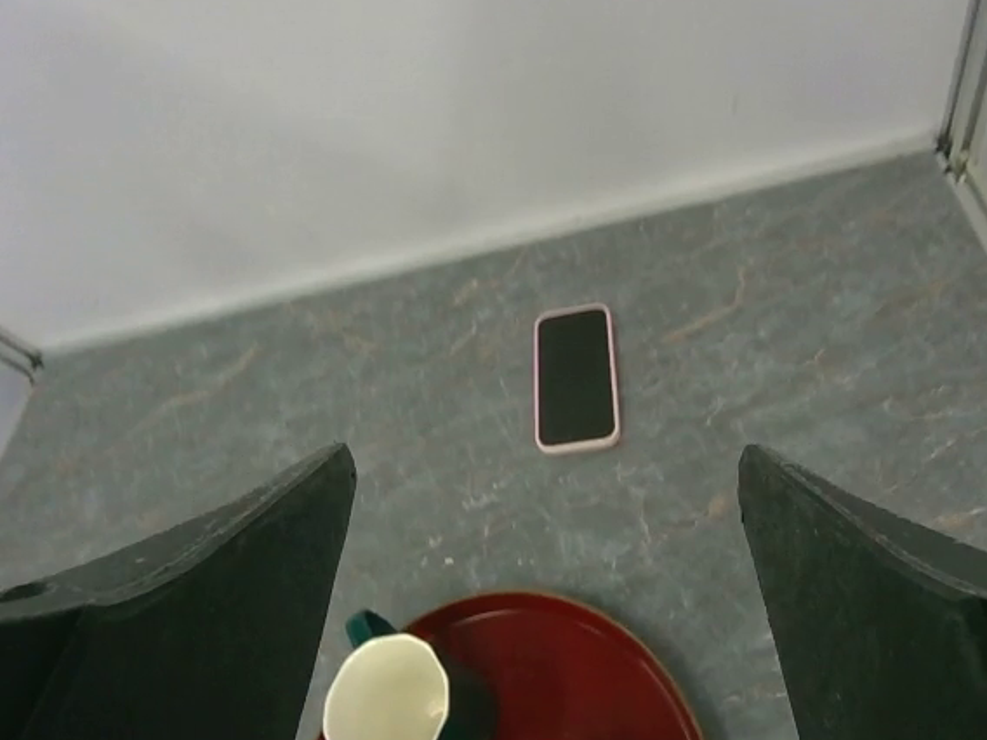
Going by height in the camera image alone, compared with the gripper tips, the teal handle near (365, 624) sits lower.
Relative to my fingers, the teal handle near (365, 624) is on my left.
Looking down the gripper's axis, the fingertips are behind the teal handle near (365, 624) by 8.5 centimetres.
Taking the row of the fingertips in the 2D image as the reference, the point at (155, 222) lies above it.
